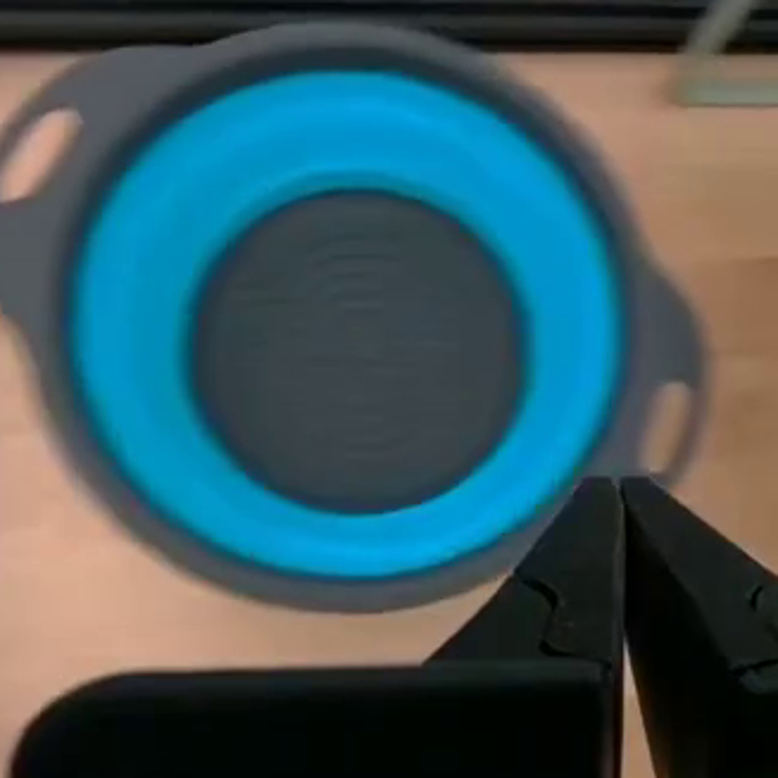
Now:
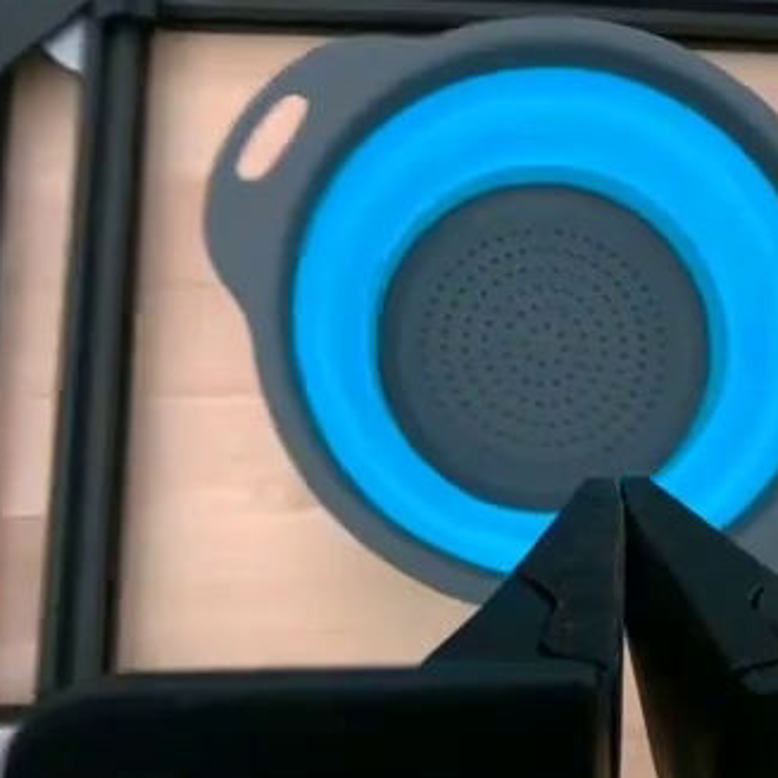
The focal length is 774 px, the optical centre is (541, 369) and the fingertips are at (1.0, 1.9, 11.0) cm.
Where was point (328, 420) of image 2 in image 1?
[133, 445]
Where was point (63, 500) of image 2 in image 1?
out of view
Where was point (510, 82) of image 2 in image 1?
[293, 88]
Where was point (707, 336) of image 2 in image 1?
[520, 326]
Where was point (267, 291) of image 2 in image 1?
[44, 316]
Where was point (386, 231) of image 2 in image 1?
[184, 246]
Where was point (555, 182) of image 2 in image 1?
[360, 186]
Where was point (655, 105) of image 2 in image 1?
[442, 105]
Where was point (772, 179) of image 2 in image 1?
[560, 171]
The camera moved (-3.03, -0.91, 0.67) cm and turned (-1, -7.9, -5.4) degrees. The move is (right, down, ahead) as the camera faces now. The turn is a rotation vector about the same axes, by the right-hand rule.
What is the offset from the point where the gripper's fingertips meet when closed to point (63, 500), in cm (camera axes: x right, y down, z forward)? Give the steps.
In image 1: out of view, so can't triangulate
Depth by eye ≈ 28.8 cm
Right of the camera ≈ -18.0 cm
Down from the camera ≈ 4.9 cm
From the fingertips = (right, down, depth) - fingertips = (-18.0, 4.9, 28.8) - (1.0, 1.9, 11.0) = (-19.0, 3.0, 17.8) cm
Between the fingers? no
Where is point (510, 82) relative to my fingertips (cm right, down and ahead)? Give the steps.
In image 1: (293, 88)
Lens distortion: small
Without the rotation = (293, 88) rotated by (1, 7.9, 5.4) degrees = (432, 65)
Parallax in x = 432 - 510 = -78 px
Pixels from centre = 432 - 541 = -109 px
Depth = (focal length · move right - pixels from centre · move ahead) / parallax = (774 · (-3.03) - (-109) · 0.67) / (-78) = (-2345.22 - (-73.03)) / (-78) = -2272.19 / (-78) = 29.1 cm
Right of the camera = (x - centre x) · depth / focal length = (510 - 541) · 29.1 / 774 = -1.2 cm
Down from the camera = (y - centre y) · depth / focal length = (82 - 369) · 29.1 / 774 = -10.8 cm
From the fingertips = (right, down, depth) - fingertips = (-1.2, -10.8, 29.1) - (1.0, 1.9, 11.0) = (-2.2, -12.7, 18.1) cm
Between the fingers? no
